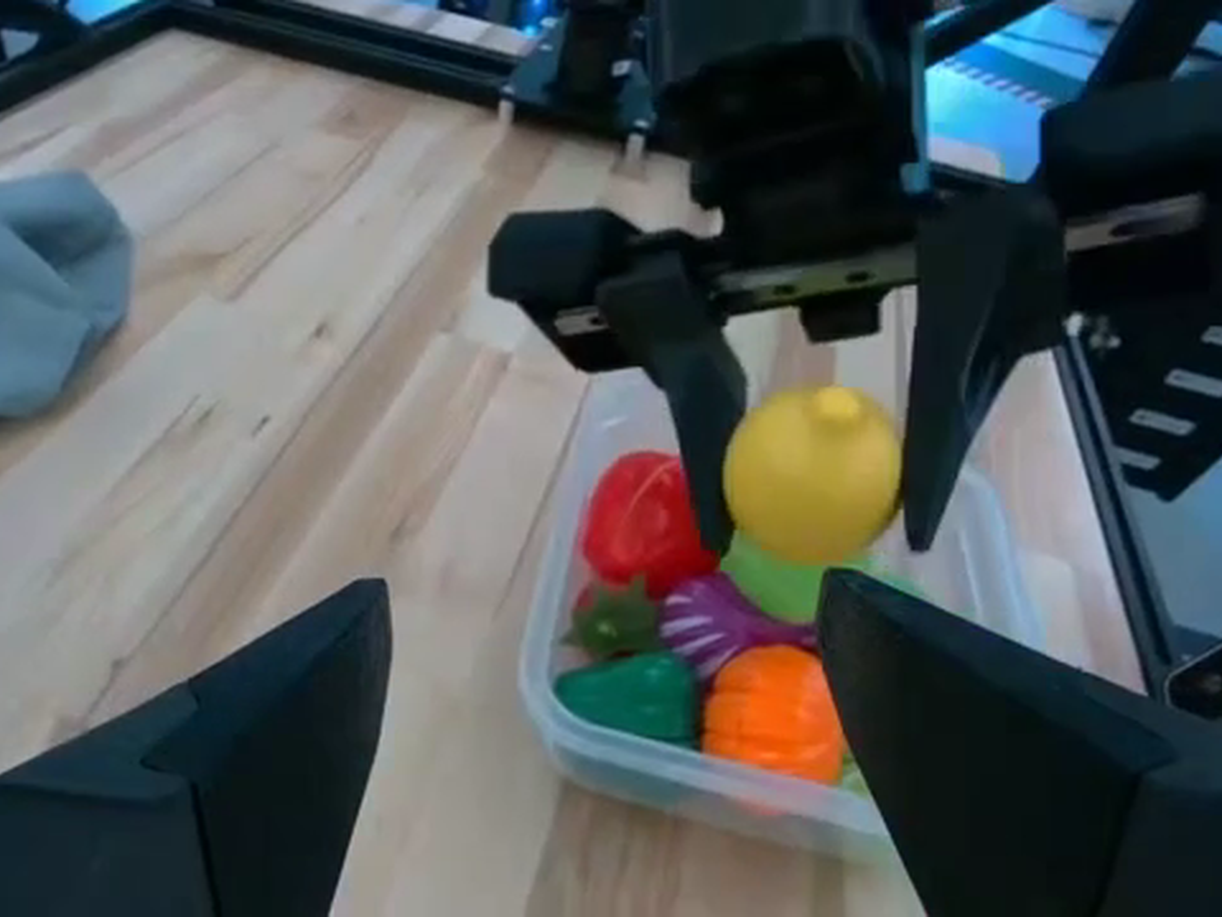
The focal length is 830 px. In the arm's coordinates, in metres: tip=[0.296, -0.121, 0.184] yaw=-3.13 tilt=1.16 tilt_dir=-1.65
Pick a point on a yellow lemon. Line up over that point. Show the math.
Yellow lemon: at (818, 472)
Going straight down, the gripper lands: below the image
Gap right in the image ≈ 0.067 m
Gap up in the image ≈ 0.074 m
Image right, in the arm's axes = (cos(yaw), sin(yaw)) = (cos(-3.13), sin(-3.13)) = (-1.000, -0.012)
Image up, in the arm's axes = (-sin(yaw), cos(yaw)) = (0.012, -1.000)
Move = gap right × image right + gap up × image up = 0.067 × (-1.000, -0.012) + 0.074 × (0.012, -1.000) = (-0.066, -0.075) m
New position = tip + move = (0.296, -0.121) + (-0.066, -0.075) = (0.230, -0.196) m
Distance to move = √((-0.066)² + (-0.075)²) = 0.100 m
Lined up already (within 0.02 m)? 0.100 ≥ 0.02, so no
